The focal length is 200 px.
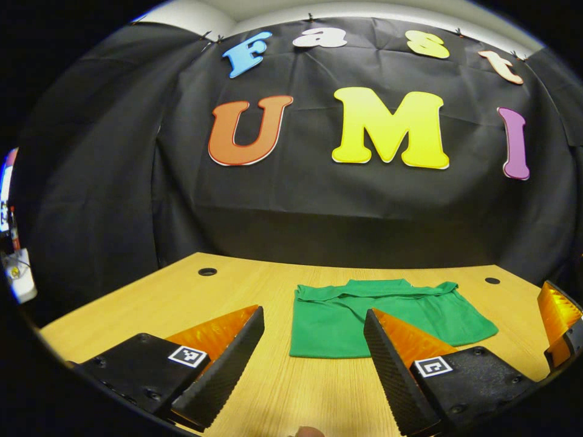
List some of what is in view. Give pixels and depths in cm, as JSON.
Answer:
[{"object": "black cloth wall", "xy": [364, 212], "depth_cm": 45.5}, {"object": "green shirt", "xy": [327, 328], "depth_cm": 24.5}, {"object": "wooden table", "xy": [181, 297], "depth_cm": 32.3}]

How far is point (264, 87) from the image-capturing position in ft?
1.72

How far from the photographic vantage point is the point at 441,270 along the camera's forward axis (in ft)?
1.26

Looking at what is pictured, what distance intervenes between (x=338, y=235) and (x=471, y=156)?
47.4cm

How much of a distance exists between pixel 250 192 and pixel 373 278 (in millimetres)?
413

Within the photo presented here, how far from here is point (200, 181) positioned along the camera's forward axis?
0.58 meters

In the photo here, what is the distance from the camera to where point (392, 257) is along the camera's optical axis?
44.8 cm

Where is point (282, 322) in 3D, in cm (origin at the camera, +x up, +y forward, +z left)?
(-18.7, 27.0, 2.1)

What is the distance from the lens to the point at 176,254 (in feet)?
2.10

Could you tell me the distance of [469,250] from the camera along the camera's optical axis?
0.37m

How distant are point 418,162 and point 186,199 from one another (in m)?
0.72

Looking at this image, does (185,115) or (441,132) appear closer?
(441,132)

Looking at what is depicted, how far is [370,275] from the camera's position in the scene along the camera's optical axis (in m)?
0.42

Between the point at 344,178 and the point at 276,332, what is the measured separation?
1.346ft

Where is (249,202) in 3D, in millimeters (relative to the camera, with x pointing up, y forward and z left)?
(51, 540, 120)

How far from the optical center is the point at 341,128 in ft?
1.52

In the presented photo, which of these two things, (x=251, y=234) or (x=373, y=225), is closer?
(x=373, y=225)
